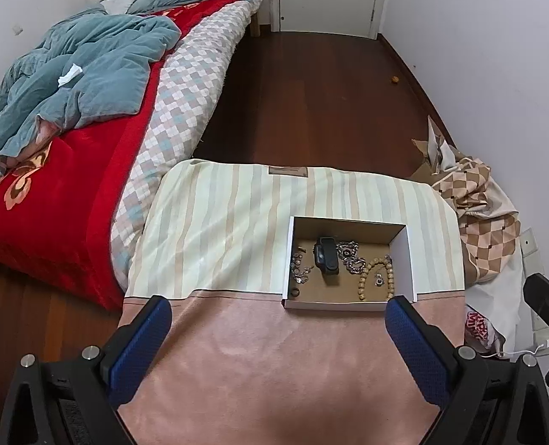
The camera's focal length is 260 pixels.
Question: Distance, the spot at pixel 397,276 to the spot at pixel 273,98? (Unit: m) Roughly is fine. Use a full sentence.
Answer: A string stretched from the spot at pixel 397,276 to the spot at pixel 273,98 would measure 1.24 meters.

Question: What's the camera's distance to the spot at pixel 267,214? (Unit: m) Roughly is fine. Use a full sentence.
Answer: In camera coordinates, the spot at pixel 267,214 has a depth of 0.44 meters.

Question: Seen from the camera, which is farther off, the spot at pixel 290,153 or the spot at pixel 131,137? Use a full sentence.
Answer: Between the spot at pixel 290,153 and the spot at pixel 131,137, the one lying at greater depth is the spot at pixel 290,153.

